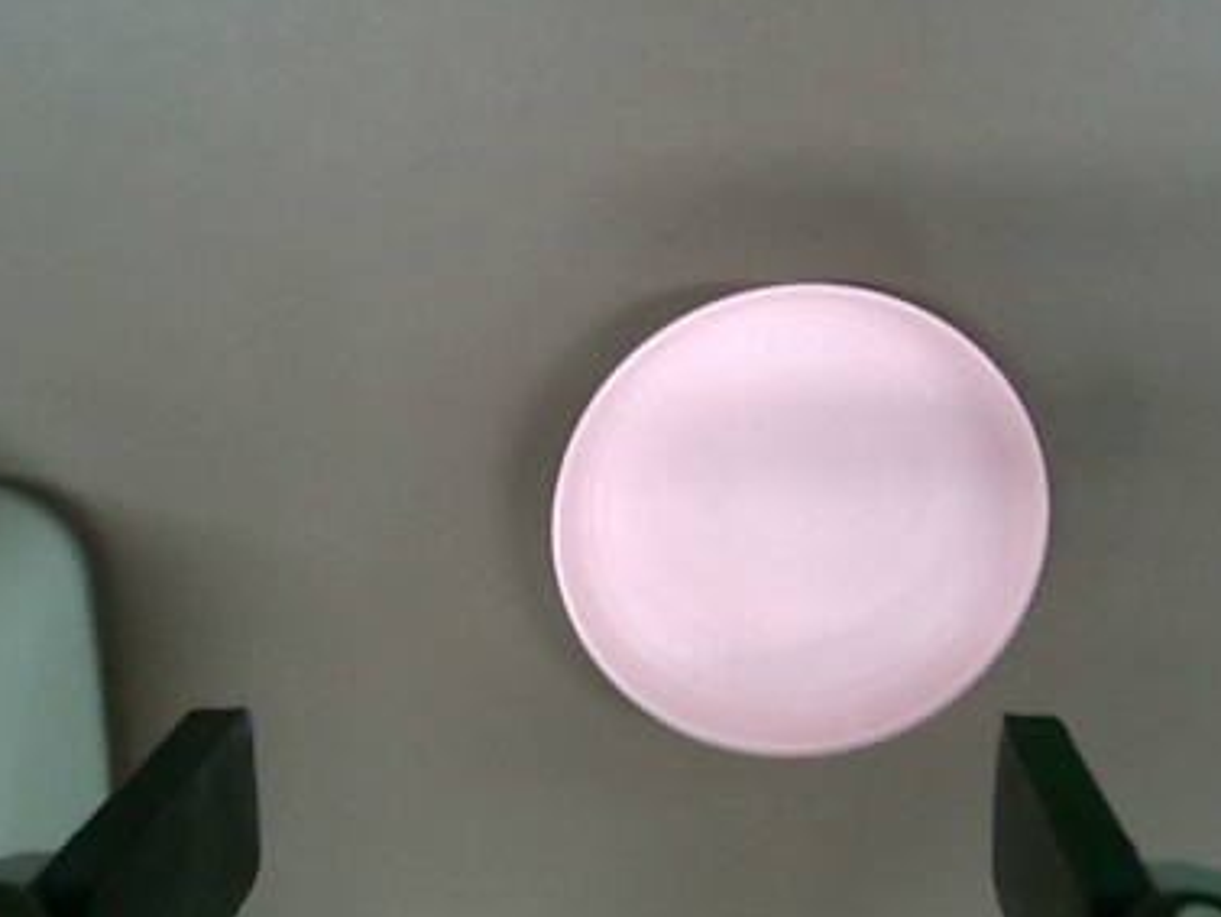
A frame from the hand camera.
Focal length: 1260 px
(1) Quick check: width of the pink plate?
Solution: Side to side, the width of the pink plate is about 19.7 cm.
